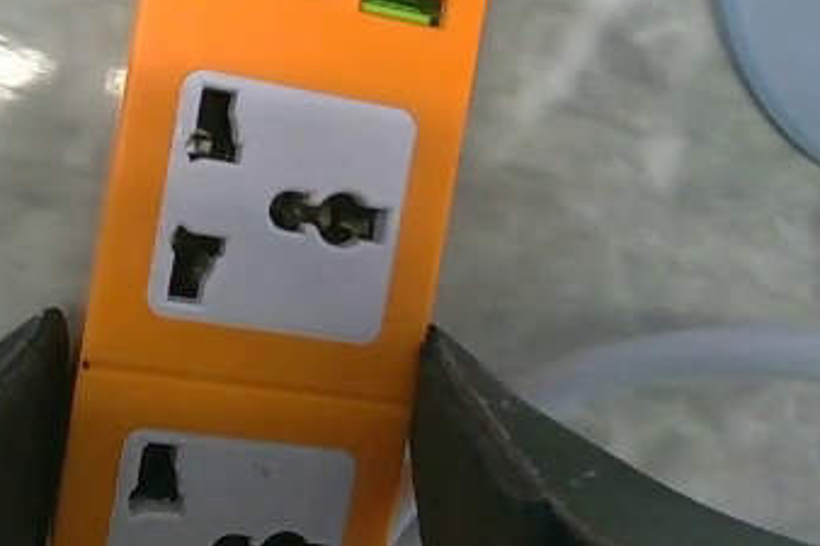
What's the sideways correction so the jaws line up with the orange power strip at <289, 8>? right 0.3 in
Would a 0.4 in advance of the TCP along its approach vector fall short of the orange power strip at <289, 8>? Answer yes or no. yes
